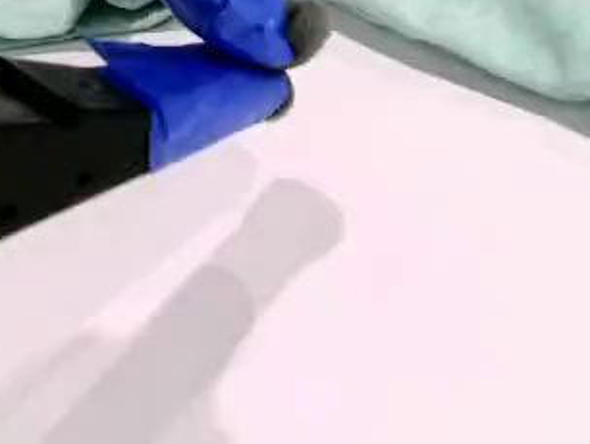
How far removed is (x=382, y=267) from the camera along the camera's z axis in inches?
5.19

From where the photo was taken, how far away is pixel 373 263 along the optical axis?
5.24 inches

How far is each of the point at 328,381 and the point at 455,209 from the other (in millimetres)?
35

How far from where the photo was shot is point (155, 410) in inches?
5.31

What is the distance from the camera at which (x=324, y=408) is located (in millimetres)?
124

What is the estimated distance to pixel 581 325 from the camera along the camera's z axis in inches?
4.51

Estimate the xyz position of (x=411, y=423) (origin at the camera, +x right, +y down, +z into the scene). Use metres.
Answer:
(0.016, 0.029, 0.117)

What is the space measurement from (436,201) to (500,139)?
1.6 centimetres

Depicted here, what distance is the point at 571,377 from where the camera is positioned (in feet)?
0.367

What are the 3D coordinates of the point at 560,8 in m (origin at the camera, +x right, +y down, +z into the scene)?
(0.047, -0.041, 0.138)

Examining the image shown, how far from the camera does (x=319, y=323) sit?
0.131 m

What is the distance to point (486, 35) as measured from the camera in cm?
14.5

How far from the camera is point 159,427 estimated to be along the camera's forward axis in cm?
13.3

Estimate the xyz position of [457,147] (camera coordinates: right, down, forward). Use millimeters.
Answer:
(28, -14, 139)

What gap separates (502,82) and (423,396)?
0.062 meters

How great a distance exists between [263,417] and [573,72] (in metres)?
0.077
